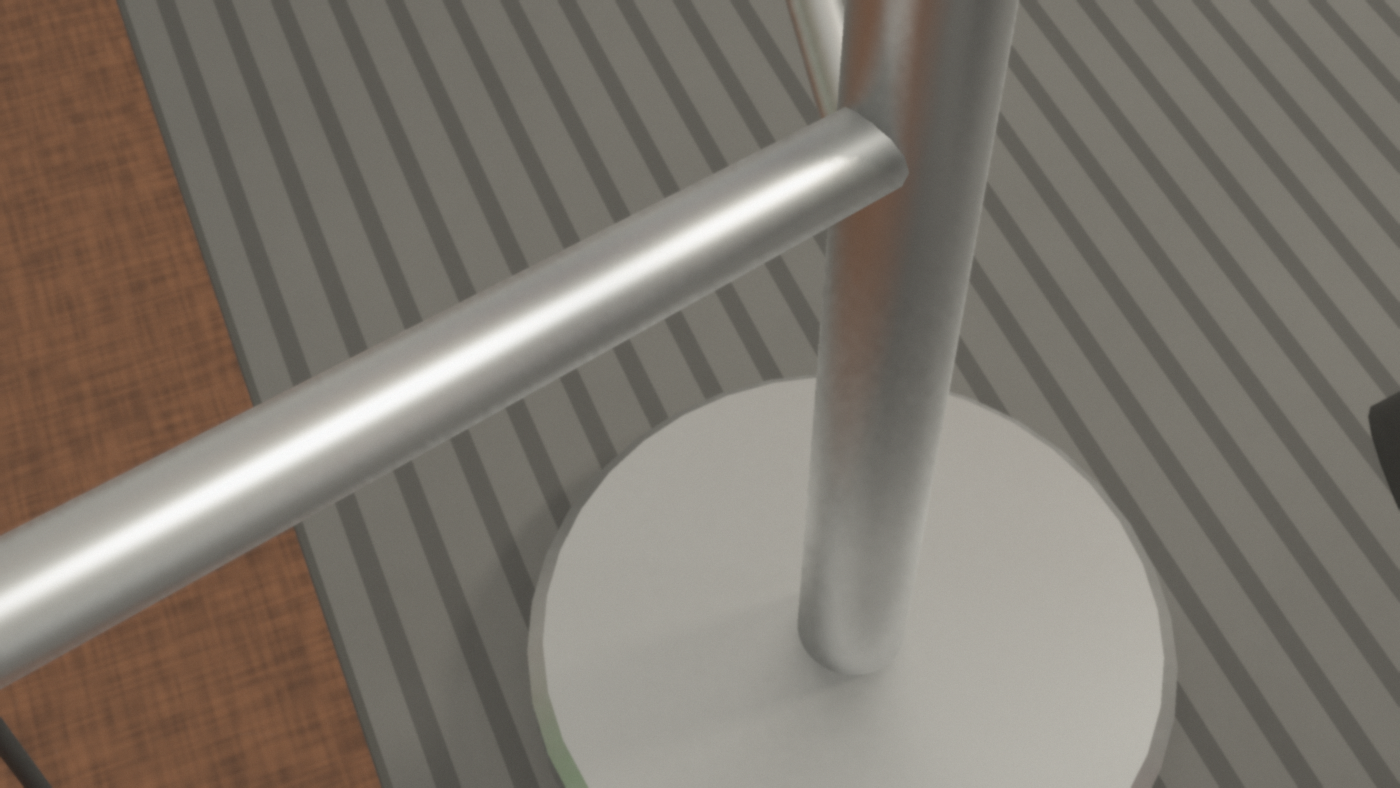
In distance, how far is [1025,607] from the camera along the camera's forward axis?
329 mm

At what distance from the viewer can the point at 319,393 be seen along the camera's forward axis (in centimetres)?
17.1

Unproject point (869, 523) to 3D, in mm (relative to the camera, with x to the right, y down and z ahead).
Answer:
(26, 20, 280)

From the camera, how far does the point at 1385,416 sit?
0.747 ft

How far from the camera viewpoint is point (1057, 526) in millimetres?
339

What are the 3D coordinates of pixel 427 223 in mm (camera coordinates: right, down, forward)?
(-60, -37, 402)

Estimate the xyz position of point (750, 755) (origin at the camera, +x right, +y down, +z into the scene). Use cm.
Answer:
(0.9, 6.2, 31.3)

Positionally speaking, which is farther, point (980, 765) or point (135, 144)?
point (135, 144)

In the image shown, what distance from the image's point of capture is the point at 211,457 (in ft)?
0.536

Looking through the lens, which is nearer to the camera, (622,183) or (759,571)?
(759,571)

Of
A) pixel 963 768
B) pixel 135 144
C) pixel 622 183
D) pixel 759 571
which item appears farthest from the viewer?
pixel 135 144

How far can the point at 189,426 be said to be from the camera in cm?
124.7

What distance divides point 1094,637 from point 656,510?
0.083 meters

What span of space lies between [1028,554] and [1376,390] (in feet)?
0.302

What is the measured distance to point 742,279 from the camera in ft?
1.286

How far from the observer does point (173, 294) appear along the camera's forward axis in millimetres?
1314

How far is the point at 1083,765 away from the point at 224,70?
0.255 m

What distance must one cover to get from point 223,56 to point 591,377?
131 millimetres

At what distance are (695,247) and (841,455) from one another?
8.1 cm

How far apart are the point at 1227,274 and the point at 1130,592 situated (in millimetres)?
93

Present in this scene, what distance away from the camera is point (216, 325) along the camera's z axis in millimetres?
1298

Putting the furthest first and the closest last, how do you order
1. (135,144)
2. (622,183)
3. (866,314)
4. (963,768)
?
(135,144), (622,183), (963,768), (866,314)
